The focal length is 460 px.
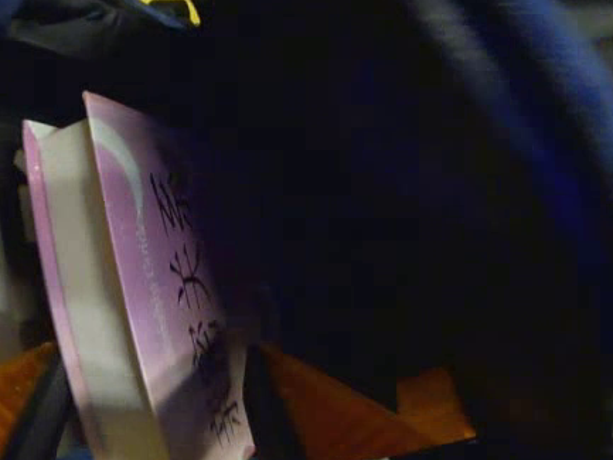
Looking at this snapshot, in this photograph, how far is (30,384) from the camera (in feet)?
0.338

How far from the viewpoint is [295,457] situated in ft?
0.301

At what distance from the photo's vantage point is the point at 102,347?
0.114 meters

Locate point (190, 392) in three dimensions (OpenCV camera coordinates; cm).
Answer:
(-3.3, 5.9, 13.2)

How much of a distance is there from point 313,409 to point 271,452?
0.017 meters

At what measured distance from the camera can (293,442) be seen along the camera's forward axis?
98 millimetres

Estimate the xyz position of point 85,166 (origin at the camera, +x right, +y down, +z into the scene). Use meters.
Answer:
(-0.059, -0.019, 0.111)

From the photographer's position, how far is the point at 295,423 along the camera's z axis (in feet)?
0.351

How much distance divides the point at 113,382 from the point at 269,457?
5.0 centimetres

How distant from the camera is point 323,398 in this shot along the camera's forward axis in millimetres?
121

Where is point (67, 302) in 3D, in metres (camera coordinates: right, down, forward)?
(-0.066, 0.026, 0.115)

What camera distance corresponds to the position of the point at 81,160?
11.1 cm

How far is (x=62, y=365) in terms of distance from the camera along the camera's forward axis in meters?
0.119

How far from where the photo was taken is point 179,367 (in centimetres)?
12.9
